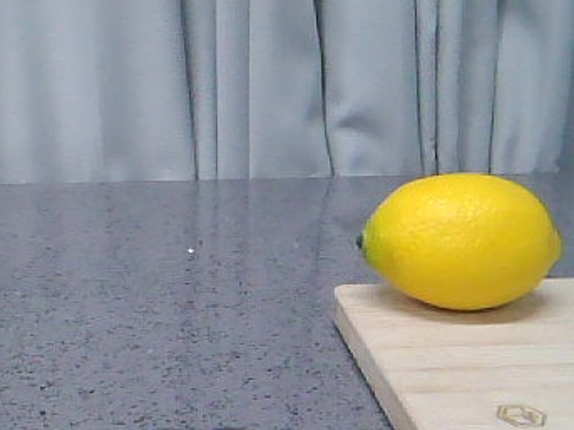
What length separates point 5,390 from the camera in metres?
0.350

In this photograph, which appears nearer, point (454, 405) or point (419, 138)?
point (454, 405)

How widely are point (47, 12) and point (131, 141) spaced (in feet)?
0.417

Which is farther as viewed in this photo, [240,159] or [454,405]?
[240,159]

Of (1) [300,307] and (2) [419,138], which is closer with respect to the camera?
(1) [300,307]

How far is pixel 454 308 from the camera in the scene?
39.2cm

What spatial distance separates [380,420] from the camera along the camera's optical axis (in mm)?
338

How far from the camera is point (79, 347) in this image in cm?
39.3

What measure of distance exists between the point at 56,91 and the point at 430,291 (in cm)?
43.9

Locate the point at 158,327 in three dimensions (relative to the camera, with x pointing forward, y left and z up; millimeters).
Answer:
(421, 67, -58)

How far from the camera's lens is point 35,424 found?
0.323 m

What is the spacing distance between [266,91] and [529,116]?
0.779ft

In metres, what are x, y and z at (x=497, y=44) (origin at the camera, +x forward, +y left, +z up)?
(0.763, -0.183, 0.149)

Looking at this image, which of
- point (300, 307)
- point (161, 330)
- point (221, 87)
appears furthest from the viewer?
point (221, 87)

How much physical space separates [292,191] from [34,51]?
250 millimetres

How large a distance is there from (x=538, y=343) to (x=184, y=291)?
19.5 cm

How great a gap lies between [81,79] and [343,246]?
0.951 feet

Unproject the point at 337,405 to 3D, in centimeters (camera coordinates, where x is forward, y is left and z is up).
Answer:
(34.9, -2.1, -8.1)

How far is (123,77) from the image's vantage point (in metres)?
0.702

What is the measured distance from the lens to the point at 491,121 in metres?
0.778

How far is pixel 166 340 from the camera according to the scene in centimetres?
40.6

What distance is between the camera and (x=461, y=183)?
39.4 cm

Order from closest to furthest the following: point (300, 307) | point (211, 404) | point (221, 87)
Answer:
point (211, 404) < point (300, 307) < point (221, 87)
